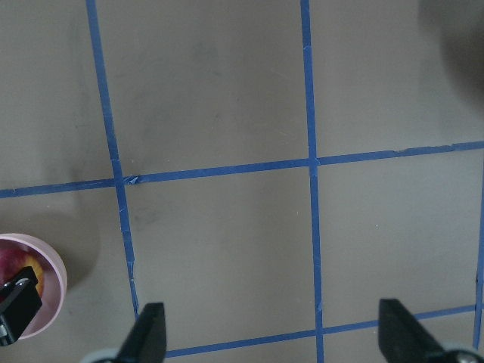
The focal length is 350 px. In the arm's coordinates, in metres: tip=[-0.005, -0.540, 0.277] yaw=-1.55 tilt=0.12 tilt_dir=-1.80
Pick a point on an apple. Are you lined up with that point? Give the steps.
Apple: at (13, 259)
Where the gripper would land: (229, 200)
Error right in the picture ≈ -0.236 m
Error up in the picture ≈ -0.047 m
Picture right, in the arm's axes = (cos(yaw), sin(yaw)) = (cos(-1.55), sin(-1.55)) = (0.021, -1.000)
Picture up, in the arm's axes = (-sin(yaw), cos(yaw)) = (1.000, 0.021)
Move = error right · picture right + error up · picture up = -0.236 · (0.021, -1.000) + (-0.047) · (1.000, 0.021) = (-0.052, 0.235) m
New position = tip + move = (-0.005, -0.540) + (-0.052, 0.235) = (-0.057, -0.305) m
Distance to move = √((-0.052)² + 0.235²) = 0.241 m
Lined up (within 0.02 m)? 0.241 ≥ 0.02, so no
